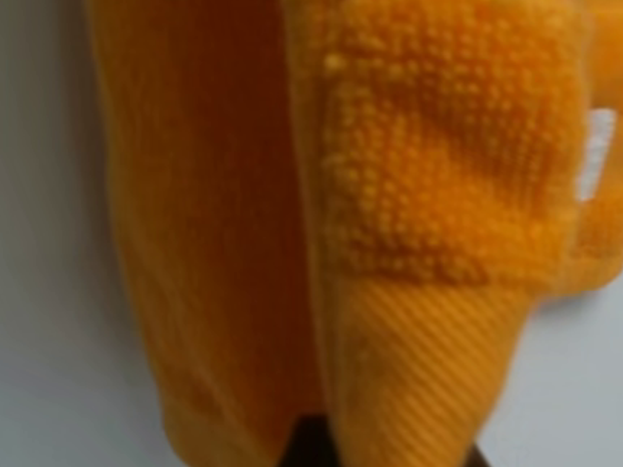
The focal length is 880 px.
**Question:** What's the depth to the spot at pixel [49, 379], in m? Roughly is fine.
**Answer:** 0.21

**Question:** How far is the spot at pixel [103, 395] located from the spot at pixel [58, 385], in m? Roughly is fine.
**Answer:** 0.01

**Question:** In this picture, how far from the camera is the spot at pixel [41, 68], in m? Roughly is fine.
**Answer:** 0.19

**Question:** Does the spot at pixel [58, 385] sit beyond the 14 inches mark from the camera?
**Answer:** No.

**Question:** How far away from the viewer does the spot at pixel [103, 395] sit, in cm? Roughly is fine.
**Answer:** 22

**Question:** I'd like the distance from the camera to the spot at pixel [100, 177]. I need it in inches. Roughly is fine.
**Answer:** 8

